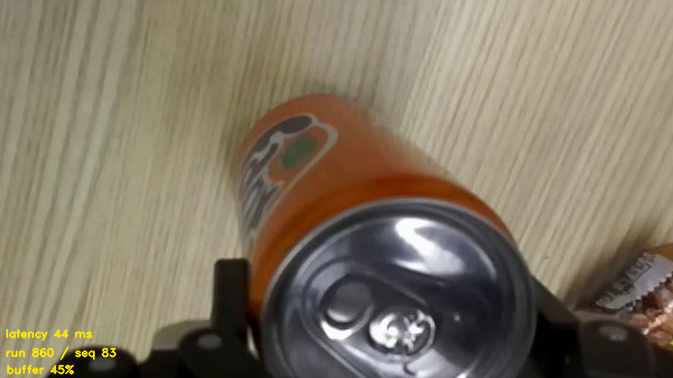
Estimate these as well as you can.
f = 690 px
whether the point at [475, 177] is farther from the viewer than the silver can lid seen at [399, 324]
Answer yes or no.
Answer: yes
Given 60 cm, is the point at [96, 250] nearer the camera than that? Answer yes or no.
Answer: yes
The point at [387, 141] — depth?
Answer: 17 cm
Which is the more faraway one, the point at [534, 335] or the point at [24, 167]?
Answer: the point at [24, 167]
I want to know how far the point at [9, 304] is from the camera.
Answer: 24 cm
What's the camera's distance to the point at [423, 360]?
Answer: 14 cm
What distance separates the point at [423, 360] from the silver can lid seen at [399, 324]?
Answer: 1 cm
